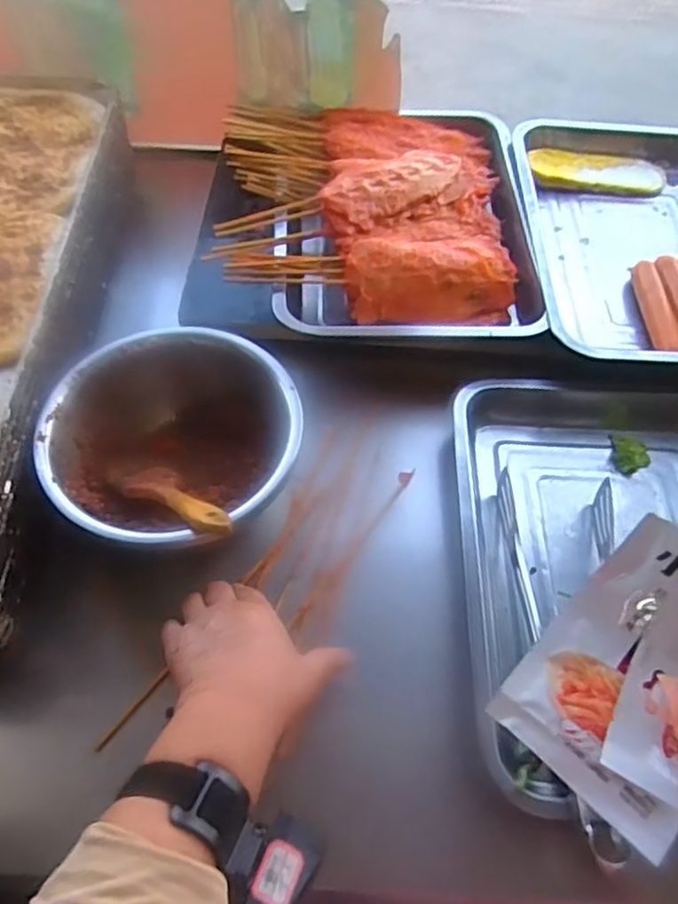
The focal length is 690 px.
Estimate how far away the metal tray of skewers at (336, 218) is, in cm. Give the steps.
Edges: (207, 255), (532, 255)
True size ≈ 33.1 cm
Size in the image = 532 - 207 = 325 px
Depth = focal length · true size / size in the image = 690 · 33.1 / 325 = 70.3 cm
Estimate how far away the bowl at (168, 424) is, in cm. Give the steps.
Edges: (33, 434), (303, 434)
True size ≈ 21.2 cm
Size in the image = 303 - 33 = 270 px
Depth = focal length · true size / size in the image = 690 · 21.2 / 270 = 54.2 cm
